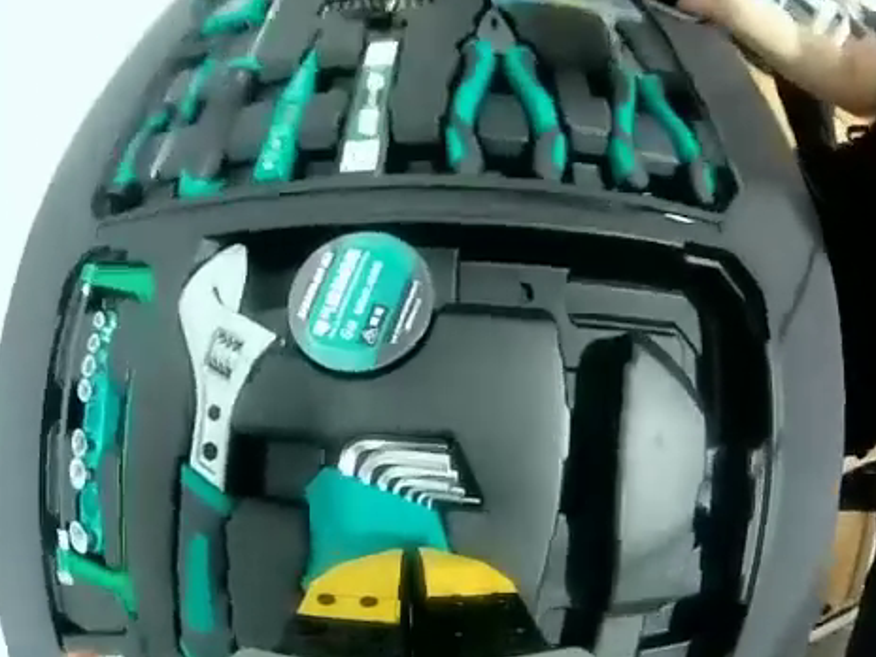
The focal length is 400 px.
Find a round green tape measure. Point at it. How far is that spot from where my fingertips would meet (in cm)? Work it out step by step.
Where the fingertips would meet: at (400, 526), depth ≈ 12.4 cm
Round green tape measure: at (359, 303), depth ≈ 14.1 cm
Ahead = object depth - fingertip depth = 14.1 - 12.4 = 1.7 cm
Right of the fingertips ≈ -1.5 cm
Down from the fingertips ≈ -7.5 cm
Distance = √(ahead² + right² + down²) = √(1.7² + (-1.5)² + (-7.5)²) = 7.8 cm
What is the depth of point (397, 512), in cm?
12.9
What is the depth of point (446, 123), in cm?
16.2
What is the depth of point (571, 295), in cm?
16.1
